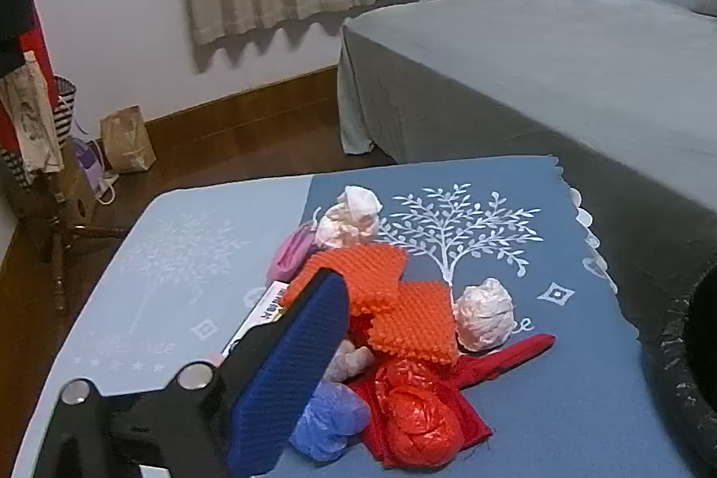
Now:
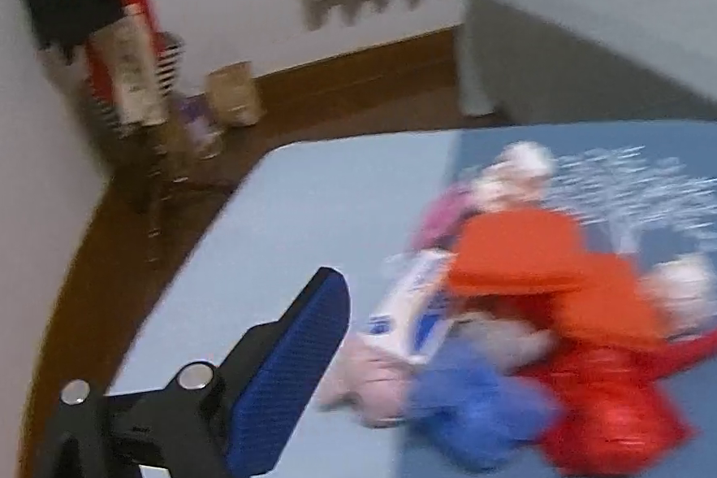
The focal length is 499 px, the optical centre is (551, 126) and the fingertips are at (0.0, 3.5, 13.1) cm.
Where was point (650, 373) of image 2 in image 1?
[455, 381]
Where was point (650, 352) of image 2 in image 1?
[444, 362]
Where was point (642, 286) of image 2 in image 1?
[456, 307]
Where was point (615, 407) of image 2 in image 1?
[416, 408]
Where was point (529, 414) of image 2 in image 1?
[348, 415]
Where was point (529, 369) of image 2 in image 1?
[356, 379]
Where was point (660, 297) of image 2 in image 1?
[468, 316]
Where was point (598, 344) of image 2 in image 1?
[401, 356]
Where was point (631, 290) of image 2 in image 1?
[437, 312]
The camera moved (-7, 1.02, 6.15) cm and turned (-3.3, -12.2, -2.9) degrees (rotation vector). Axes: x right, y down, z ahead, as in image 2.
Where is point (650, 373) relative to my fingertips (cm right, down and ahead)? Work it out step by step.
In image 1: (455, 381)
Lens distortion: too large to triangulate
Depth ≈ 28.0 cm
Right of the camera ≈ 6.2 cm
Down from the camera ≈ 15.4 cm
From the fingertips = (right, down, depth) - fingertips = (6.2, 15.4, 28.0) - (0.0, 3.5, 13.1) = (6.2, 11.9, 14.9) cm
Between the fingers? no
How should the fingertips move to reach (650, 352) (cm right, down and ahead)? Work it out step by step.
In image 1: (444, 362)
Lens distortion: too large to triangulate
Depth ≈ 28.7 cm
Right of the camera ≈ 6.3 cm
Down from the camera ≈ 14.2 cm
From the fingertips = (right, down, depth) - fingertips = (6.3, 14.2, 28.7) - (0.0, 3.5, 13.1) = (6.3, 10.7, 15.6) cm
Between the fingers? no
